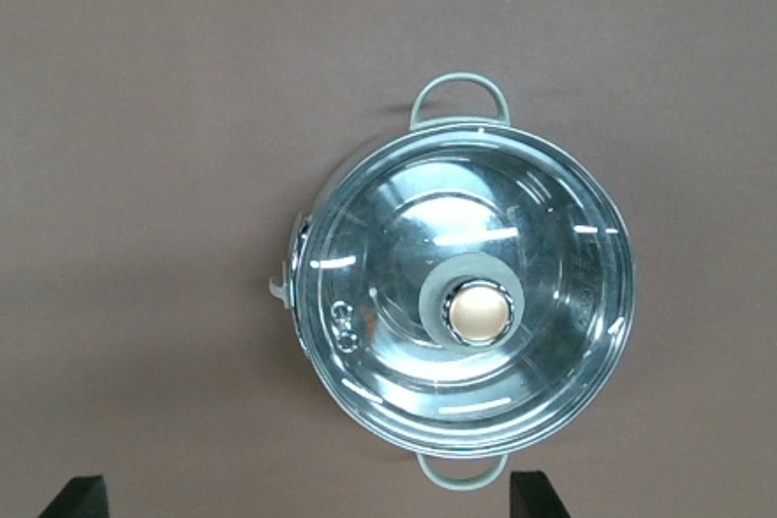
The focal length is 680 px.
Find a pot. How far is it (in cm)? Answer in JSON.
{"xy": [458, 282], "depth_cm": 42.8}
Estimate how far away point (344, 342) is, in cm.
51.3
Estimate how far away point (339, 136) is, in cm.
59.5
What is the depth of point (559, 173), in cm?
48.2
